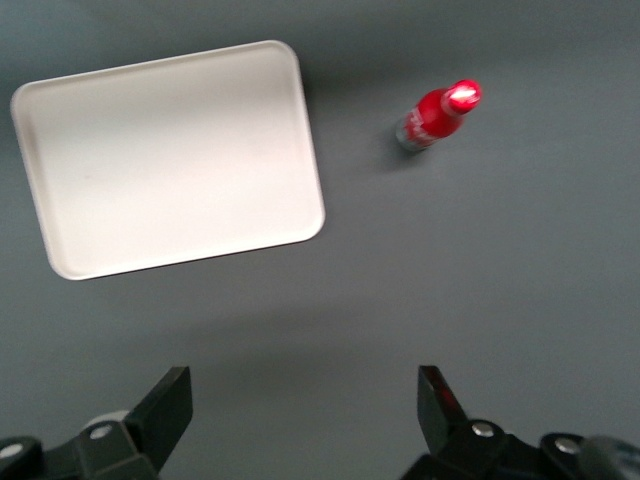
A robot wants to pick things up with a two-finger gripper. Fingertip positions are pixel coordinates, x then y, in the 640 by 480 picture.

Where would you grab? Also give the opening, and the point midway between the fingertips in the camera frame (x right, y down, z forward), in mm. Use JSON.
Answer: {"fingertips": [[433, 87], [464, 130]], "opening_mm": 52, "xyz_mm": [122, -129, 376]}

